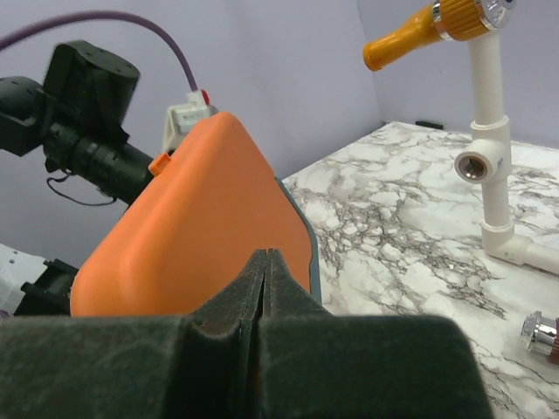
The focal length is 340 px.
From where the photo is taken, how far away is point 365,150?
79.7 cm

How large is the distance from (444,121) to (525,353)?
0.57 metres

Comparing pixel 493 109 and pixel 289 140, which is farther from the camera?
pixel 289 140

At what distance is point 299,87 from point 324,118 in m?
0.10

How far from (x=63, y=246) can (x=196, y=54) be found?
49.0 centimetres

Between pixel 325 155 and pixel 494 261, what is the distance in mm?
555

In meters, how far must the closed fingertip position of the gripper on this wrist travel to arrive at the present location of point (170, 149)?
0.23

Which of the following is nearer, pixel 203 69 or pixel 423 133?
pixel 203 69

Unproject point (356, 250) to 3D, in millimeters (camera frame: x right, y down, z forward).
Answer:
(113, 59, 517)

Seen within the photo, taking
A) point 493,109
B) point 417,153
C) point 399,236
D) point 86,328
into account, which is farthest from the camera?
point 417,153

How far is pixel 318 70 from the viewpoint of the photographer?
32.37 inches

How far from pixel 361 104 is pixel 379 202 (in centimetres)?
40.2

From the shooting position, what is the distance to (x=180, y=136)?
33.6cm

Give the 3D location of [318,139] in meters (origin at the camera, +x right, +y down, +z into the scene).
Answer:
(0.094, -0.185, 0.884)

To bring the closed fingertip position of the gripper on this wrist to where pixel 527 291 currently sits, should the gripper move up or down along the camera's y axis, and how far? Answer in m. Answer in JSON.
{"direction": "down", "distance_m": 0.067}

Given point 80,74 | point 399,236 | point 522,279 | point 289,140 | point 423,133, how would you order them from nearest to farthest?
point 80,74 < point 522,279 < point 399,236 < point 423,133 < point 289,140

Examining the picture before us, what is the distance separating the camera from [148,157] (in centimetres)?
35.2

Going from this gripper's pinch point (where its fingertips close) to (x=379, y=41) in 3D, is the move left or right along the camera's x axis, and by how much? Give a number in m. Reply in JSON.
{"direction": "right", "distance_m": 0.075}

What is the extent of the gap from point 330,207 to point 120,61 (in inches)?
16.61

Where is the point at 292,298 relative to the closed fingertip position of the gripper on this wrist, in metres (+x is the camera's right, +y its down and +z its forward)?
(0.009, 0.003, -0.059)

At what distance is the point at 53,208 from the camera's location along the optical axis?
0.69m

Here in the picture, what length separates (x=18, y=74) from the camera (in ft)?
1.95

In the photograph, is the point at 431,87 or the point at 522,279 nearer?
the point at 522,279

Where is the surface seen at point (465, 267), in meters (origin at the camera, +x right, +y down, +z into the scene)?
(0.228, 0.070, 0.422)

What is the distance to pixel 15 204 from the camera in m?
0.66

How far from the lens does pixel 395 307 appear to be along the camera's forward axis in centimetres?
40.8

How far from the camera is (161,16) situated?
654 mm
